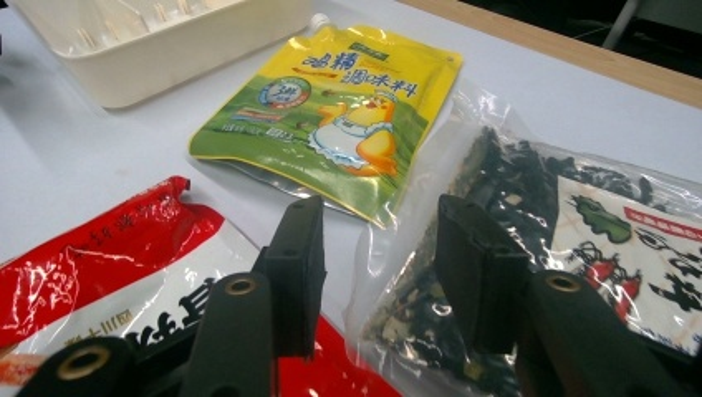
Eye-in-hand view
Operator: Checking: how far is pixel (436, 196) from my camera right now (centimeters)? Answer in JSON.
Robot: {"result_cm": 22.4}
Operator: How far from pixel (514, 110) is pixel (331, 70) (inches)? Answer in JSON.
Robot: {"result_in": 5.7}
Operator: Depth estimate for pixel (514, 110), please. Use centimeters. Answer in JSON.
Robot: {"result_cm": 27.5}
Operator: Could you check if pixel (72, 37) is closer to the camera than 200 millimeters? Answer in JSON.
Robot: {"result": false}
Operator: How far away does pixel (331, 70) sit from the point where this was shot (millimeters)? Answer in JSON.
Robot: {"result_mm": 288}
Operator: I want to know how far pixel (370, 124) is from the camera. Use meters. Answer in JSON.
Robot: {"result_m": 0.235}
